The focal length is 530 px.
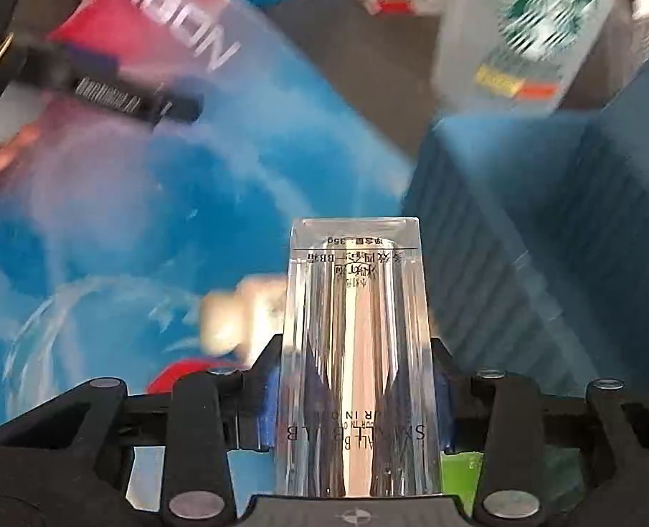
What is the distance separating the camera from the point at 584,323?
298 millimetres

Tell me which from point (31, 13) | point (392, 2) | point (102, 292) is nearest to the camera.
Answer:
point (102, 292)

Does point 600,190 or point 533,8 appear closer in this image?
point 600,190

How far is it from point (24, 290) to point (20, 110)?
4.52 inches

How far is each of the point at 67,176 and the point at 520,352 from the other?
0.296m

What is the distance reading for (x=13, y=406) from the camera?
0.747ft

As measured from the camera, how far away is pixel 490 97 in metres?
0.399

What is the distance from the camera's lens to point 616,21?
361 mm

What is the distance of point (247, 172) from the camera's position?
0.351m

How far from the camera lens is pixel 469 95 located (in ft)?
1.344

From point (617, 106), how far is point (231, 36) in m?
0.304

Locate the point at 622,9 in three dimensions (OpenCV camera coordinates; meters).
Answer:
(0.234, -0.197, 0.338)

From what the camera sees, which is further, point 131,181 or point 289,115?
point 289,115

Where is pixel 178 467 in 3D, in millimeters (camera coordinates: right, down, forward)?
(-20, 28, 67)

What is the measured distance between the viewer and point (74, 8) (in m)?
0.481

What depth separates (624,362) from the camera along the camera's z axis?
0.275 meters

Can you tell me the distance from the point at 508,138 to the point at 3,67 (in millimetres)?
281

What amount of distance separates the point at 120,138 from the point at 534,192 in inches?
11.24

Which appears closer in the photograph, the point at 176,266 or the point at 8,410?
the point at 8,410

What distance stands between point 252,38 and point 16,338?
295mm

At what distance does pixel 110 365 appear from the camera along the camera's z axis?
0.252m

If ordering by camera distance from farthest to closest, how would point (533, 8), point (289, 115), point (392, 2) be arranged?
point (392, 2) > point (289, 115) > point (533, 8)

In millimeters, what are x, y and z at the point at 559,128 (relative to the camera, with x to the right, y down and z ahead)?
(134, -76, 279)
